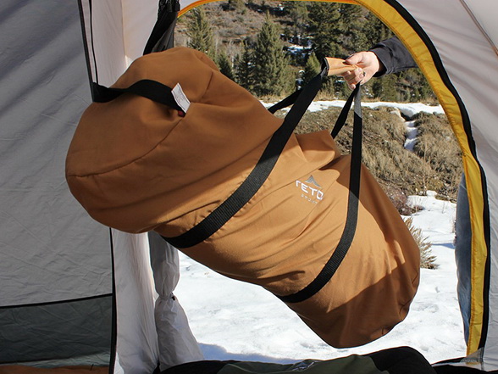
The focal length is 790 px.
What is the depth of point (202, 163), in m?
1.558
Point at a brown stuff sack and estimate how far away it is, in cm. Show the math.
Position in the image: (272, 223)
Edge pixels: (94, 103), (412, 297)
Span in the image = √((412 - 94)² + (297 - 103)²) = 373 px
True span ≈ 76.5 cm
Depth = focal length · true span / span in the image = 790 · 76.5 / 373 = 162.0 cm
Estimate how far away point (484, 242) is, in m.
2.121
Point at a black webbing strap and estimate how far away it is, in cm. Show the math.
Position in the image: (351, 209)
Edge pixels: (312, 295), (360, 85)
Span in the image = √((360 - 312)² + (295 - 85)²) = 215 px
True span ≈ 47.8 cm
Depth = focal length · true span / span in the image = 790 · 47.8 / 215 = 175.6 cm
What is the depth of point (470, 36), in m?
1.975
